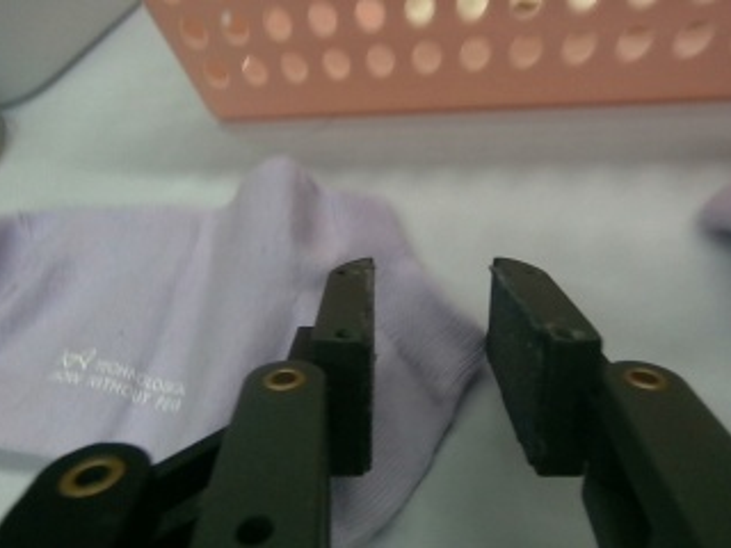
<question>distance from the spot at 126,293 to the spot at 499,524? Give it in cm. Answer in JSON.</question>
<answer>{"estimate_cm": 11.8}</answer>
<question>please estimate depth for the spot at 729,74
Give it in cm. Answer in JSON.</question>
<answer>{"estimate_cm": 13.6}</answer>
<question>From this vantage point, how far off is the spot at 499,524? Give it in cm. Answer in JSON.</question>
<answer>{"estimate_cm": 9.4}</answer>
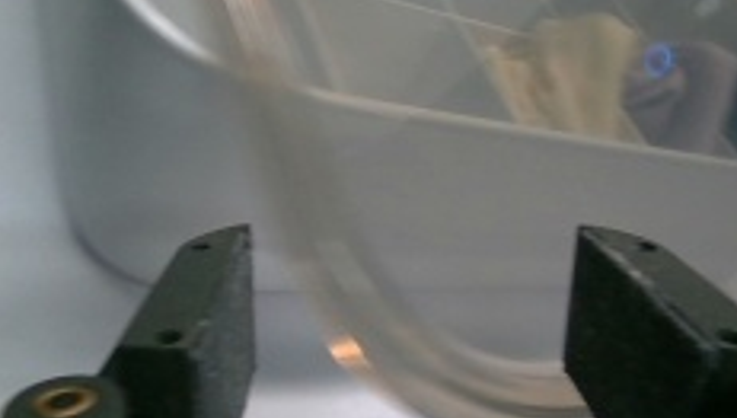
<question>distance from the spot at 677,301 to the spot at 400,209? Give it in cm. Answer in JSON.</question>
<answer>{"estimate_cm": 10.2}</answer>
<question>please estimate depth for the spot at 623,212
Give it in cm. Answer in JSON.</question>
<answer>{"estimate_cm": 21.4}</answer>
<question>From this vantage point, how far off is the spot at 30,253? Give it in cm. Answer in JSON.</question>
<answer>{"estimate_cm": 17.3}</answer>
